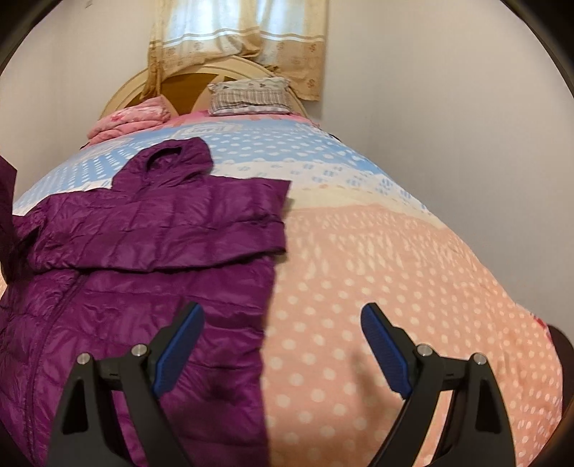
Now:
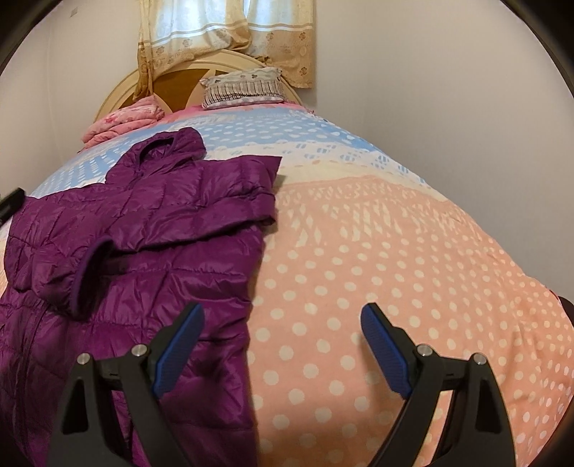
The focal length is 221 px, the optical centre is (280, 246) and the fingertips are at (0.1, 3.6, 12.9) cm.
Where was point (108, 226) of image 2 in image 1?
[117, 241]
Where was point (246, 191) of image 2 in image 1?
[257, 217]
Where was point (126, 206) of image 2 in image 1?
[135, 220]
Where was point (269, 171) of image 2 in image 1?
[280, 197]
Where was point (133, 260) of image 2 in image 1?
[146, 281]
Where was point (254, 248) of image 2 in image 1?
[267, 280]
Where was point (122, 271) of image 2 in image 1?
[135, 291]
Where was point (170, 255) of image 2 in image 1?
[184, 279]
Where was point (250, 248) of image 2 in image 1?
[264, 280]
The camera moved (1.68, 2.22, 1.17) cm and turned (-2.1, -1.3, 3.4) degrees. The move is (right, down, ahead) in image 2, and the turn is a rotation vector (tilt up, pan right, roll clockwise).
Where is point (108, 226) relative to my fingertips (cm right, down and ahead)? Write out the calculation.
Match in image 1: (117, 241)
Lens distortion: too large to triangulate
Estimated depth ≈ 21.9 cm
Right of the camera ≈ -22.2 cm
Down from the camera ≈ -2.6 cm
From the fingertips = (right, down, depth) − fingertips = (-22.2, -2.6, 21.9) − (0.1, 3.6, 12.9) = (-22.3, -6.2, 9.0) cm
Between the fingers? no
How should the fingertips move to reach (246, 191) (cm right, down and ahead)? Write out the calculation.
Match in image 1: (257, 217)
Lens distortion: too large to triangulate
Estimated depth ≈ 25.5 cm
Right of the camera ≈ -4.1 cm
Down from the camera ≈ -6.5 cm
From the fingertips = (right, down, depth) − fingertips = (-4.1, -6.5, 25.5) − (0.1, 3.6, 12.9) = (-4.2, -10.1, 12.6) cm
Between the fingers? no
